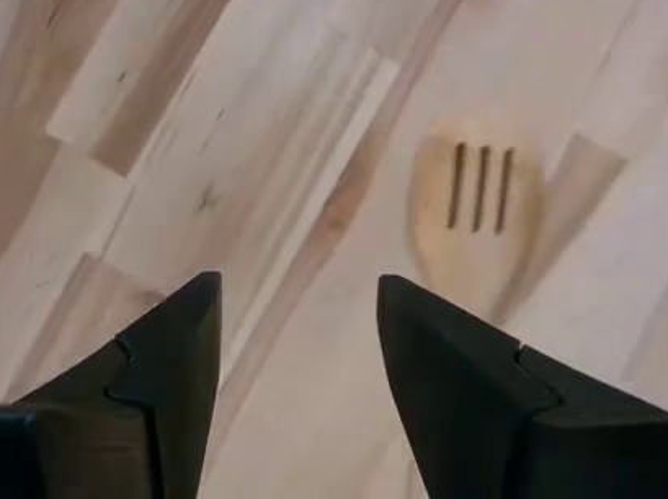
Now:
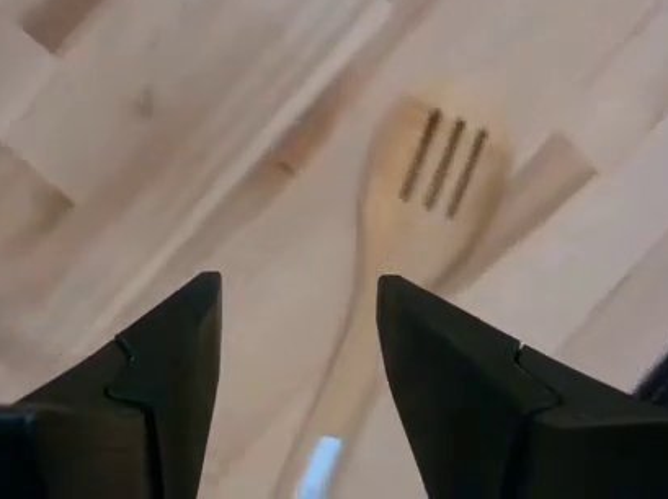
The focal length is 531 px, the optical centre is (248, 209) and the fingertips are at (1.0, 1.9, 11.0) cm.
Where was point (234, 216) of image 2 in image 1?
[303, 276]
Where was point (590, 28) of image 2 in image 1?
[581, 35]
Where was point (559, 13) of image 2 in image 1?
[549, 30]
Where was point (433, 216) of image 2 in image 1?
[482, 236]
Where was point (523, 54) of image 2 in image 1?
[526, 74]
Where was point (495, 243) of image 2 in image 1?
[547, 248]
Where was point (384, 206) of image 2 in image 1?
[435, 237]
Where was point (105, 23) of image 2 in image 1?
[160, 139]
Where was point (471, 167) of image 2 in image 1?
[505, 184]
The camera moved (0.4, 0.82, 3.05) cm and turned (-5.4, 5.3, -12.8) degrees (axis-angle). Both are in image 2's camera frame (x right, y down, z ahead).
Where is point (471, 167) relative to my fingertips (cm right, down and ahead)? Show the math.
Same point in image 1: (505, 184)
Lens distortion: small, but the shift is too small to rely on once the turn is undone
Depth by eye ≈ 23.9 cm
Right of the camera = (x − centre x) × depth ÷ focal length = (471 − 248) × 23.9 ÷ 531 = 10.0 cm
Down from the camera = (y − centre y) × depth ÷ focal length = (167 − 209) × 23.9 ÷ 531 = -1.9 cm
Offset = (right, down, depth) − fingertips = (10.0, -1.9, 23.9) − (1.0, 1.9, 11.0) = (9.0, -3.8, 12.9) cm
Between the fingers? no
